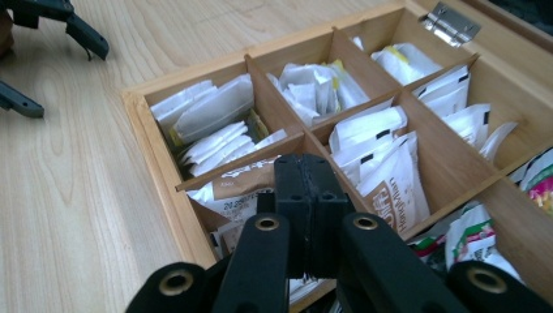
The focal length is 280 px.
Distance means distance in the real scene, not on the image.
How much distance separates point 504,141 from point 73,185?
311 mm

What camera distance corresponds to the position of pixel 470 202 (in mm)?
144

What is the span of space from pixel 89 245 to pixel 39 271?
3.0 cm

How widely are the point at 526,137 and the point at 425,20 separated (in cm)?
11.0

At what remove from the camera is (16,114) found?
250 millimetres

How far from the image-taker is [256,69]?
175mm

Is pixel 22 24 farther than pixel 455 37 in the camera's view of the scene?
Yes

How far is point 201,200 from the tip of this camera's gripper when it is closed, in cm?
4.6

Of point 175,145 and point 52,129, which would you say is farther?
point 52,129

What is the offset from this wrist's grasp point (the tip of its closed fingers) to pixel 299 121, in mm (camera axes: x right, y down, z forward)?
(4, -25, 41)

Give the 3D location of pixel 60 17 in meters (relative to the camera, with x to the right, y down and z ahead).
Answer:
(-0.203, -0.131, 0.266)

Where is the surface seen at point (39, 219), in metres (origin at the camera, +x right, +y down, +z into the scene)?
(-0.167, 0.045, 0.199)

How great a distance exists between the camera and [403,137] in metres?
0.169

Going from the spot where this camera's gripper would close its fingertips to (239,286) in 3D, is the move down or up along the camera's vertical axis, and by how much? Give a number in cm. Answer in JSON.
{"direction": "down", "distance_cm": 1.7}

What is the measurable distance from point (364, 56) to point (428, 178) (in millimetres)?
89

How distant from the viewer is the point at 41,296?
0.173 meters

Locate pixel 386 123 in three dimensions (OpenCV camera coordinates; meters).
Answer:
(0.066, -0.020, 0.168)

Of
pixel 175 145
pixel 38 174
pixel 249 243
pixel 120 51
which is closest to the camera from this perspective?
pixel 249 243

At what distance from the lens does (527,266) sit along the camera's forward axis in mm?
142

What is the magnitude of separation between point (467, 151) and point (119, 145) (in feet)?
0.812

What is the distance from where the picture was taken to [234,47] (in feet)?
1.008

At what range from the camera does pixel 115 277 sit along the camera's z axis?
180 millimetres

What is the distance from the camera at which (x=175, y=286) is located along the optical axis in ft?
0.182

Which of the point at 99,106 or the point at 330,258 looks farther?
the point at 99,106

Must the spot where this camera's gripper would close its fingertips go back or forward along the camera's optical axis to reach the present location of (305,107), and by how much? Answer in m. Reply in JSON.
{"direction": "forward", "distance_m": 0.069}

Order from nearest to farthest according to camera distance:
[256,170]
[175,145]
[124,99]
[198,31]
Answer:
[256,170] → [124,99] → [175,145] → [198,31]

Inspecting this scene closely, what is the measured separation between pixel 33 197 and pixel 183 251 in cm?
16.8
